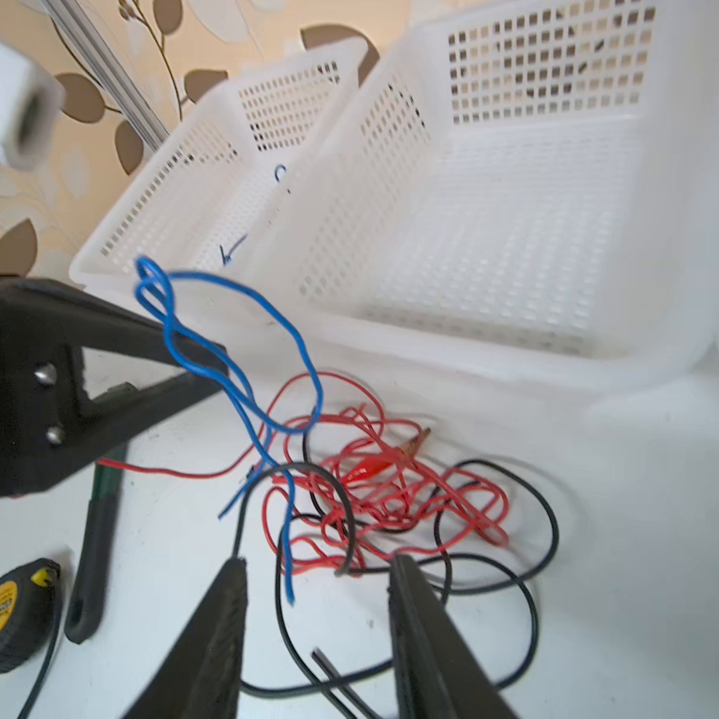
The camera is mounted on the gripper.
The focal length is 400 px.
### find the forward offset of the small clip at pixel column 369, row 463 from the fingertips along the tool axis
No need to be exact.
14 centimeters

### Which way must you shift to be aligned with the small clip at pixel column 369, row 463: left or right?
right

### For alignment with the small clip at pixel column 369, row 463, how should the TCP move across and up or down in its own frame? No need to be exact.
right by 4 centimeters and down by 9 centimeters

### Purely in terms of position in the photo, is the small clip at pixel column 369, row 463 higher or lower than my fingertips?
higher

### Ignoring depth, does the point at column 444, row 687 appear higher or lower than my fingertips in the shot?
lower

